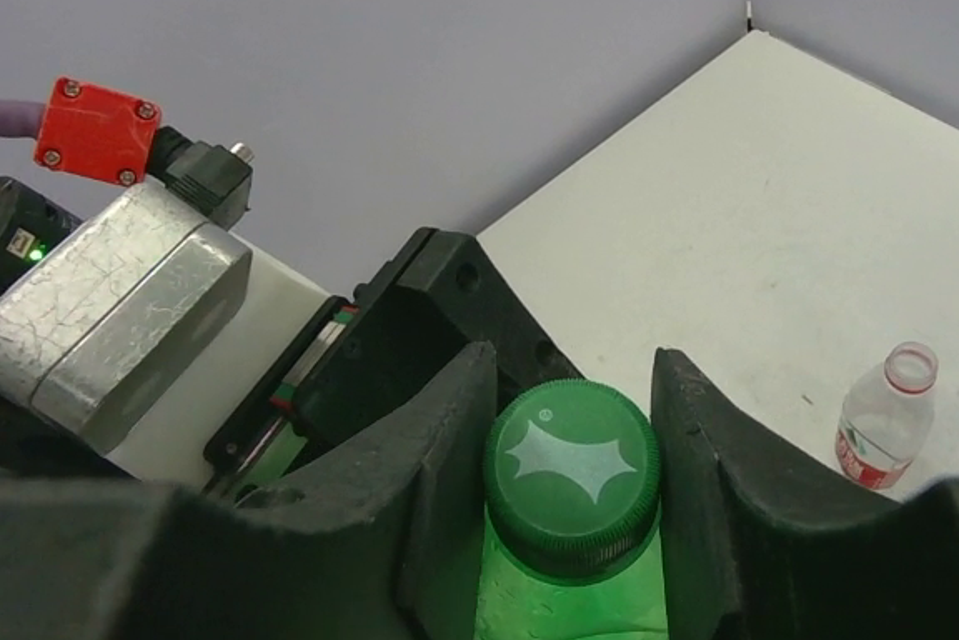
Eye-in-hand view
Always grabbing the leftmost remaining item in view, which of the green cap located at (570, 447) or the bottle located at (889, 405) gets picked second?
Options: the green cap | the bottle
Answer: the bottle
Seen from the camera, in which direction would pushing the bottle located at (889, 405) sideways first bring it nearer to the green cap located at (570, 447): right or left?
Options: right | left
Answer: left
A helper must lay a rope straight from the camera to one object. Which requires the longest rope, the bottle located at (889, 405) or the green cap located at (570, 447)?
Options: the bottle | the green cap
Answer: the bottle
